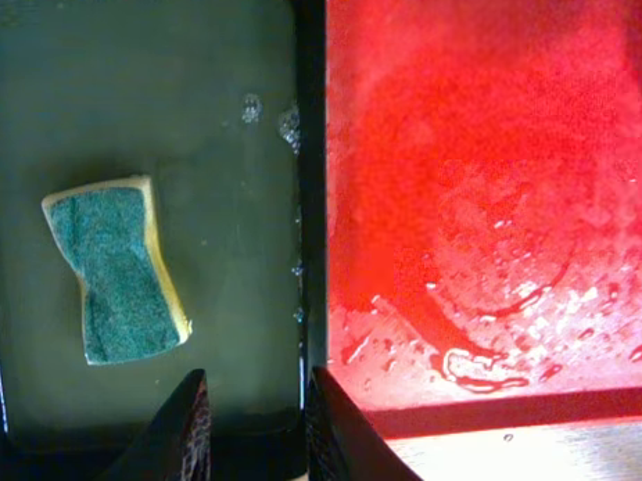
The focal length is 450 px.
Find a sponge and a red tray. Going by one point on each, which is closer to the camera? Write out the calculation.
Sponge: at (99, 215), depth ≈ 22.3 cm
Red tray: at (517, 150), depth ≈ 26.7 cm
Comparison: 22.3 < 26.7
Answer: sponge
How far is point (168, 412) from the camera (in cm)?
7.4
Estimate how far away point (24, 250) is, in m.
0.246
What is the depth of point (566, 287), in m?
0.283
